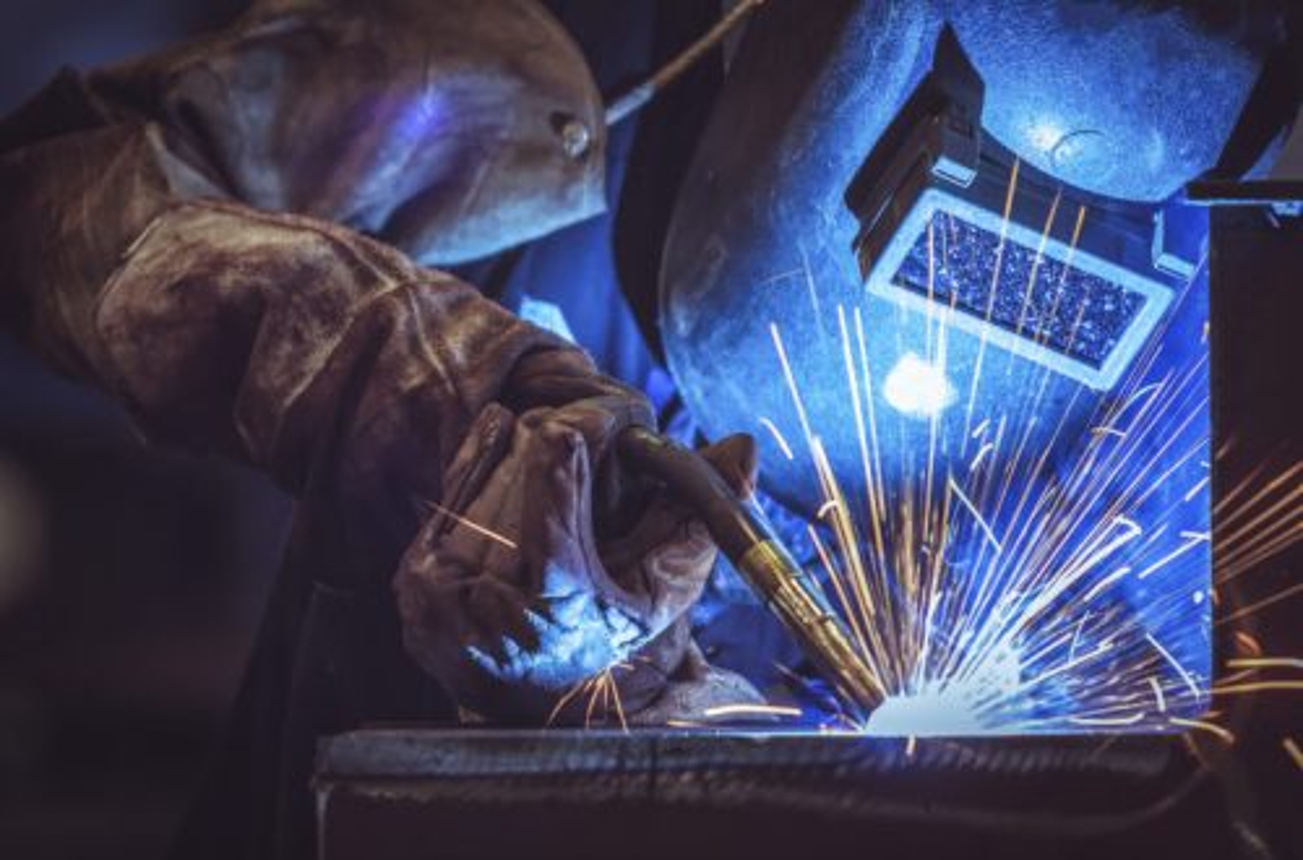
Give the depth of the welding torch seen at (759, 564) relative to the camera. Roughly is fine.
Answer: Estimated at 87 cm.
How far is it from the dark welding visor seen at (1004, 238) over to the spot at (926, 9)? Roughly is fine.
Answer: It's about 11 cm.
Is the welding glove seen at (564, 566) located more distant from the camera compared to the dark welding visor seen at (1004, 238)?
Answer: No.
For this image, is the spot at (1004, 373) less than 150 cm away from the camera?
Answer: Yes.
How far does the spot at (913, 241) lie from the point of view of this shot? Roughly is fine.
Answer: Its depth is about 103 cm.
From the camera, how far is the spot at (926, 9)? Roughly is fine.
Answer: 100 cm from the camera.
